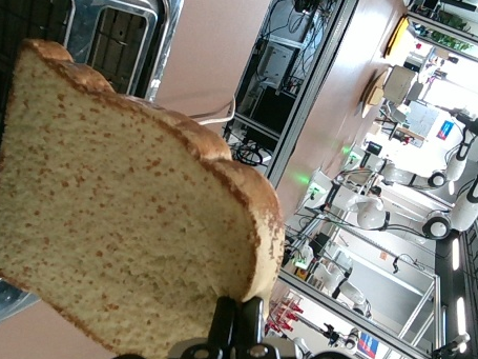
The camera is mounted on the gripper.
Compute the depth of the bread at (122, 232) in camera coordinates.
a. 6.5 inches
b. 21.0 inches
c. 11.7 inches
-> a.
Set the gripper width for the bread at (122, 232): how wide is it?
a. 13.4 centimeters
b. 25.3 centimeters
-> a.
